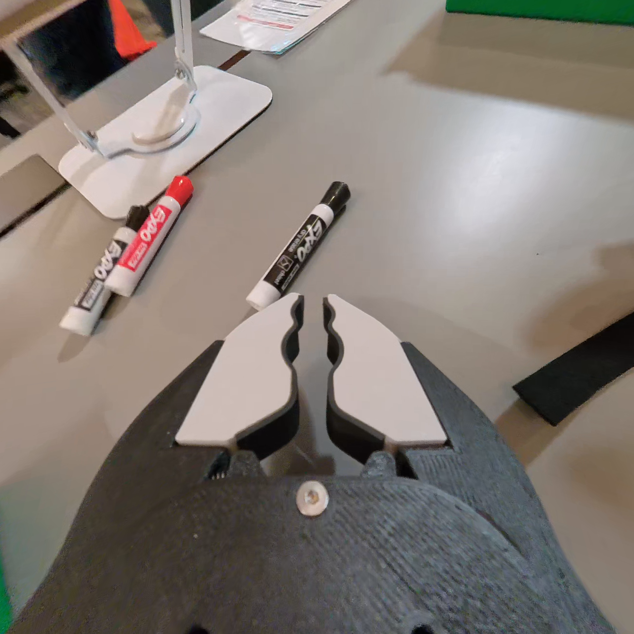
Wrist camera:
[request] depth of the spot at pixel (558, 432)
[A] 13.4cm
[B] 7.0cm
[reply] A
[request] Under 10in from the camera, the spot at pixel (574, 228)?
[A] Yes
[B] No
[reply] A
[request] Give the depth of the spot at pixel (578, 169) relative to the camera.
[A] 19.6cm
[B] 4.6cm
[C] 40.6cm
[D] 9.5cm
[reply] A
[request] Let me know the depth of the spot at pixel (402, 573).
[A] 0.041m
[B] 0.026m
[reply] A
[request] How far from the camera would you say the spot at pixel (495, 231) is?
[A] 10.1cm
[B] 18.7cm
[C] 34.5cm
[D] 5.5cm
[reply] B
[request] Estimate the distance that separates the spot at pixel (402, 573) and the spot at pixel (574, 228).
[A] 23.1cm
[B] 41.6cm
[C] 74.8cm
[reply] A
